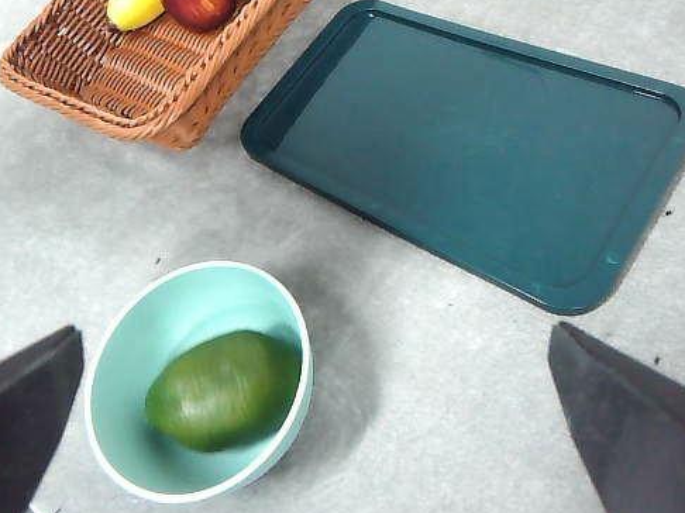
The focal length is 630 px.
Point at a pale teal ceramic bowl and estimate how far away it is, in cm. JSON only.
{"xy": [278, 336], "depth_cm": 35.2}
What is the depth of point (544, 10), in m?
0.454
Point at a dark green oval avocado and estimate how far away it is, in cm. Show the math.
Location: (223, 388)
Endpoints: (212, 339), (238, 444)
Span in the image = √((238 − 212)² + (444 − 339)²) = 108 px
Real span ≈ 5.3 cm
Depth = focal length × real span ÷ span in the image = 630 × 5.3 ÷ 108 = 30.9 cm
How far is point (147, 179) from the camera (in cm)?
47.7
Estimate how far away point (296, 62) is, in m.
0.491
